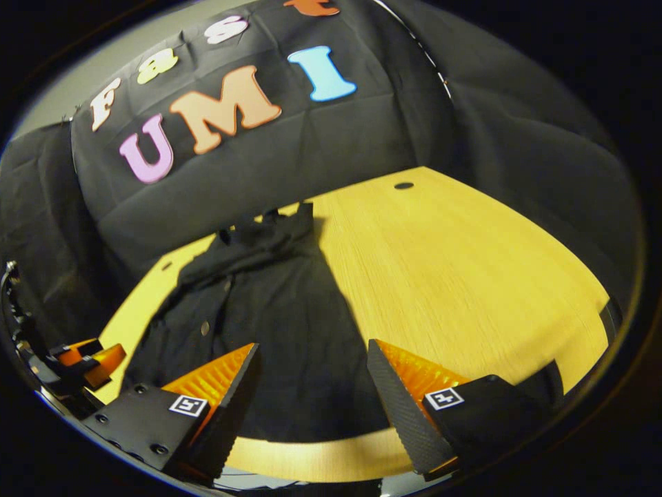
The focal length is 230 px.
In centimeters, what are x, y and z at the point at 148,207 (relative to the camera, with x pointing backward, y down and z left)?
(-73.5, -23.1, 77.1)

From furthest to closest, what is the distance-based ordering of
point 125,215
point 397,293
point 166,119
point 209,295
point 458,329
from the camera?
point 125,215 > point 166,119 > point 209,295 > point 397,293 > point 458,329

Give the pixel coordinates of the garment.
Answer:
(283, 304)

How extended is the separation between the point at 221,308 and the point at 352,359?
23.3cm

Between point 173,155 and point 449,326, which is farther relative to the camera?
point 173,155

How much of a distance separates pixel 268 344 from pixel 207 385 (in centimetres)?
17.8

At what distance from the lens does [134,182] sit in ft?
2.18

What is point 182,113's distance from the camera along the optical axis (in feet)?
1.84

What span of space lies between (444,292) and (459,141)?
0.77 meters

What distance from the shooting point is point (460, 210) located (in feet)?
1.29

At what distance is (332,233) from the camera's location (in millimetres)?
450

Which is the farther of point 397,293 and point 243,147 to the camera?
point 243,147

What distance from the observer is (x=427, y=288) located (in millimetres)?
263

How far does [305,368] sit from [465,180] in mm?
929

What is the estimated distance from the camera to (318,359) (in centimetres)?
21.2

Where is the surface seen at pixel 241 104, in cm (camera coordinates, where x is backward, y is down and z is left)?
(-58.9, -57.4, 27.6)

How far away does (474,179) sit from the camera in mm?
758

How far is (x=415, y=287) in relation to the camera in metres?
0.27
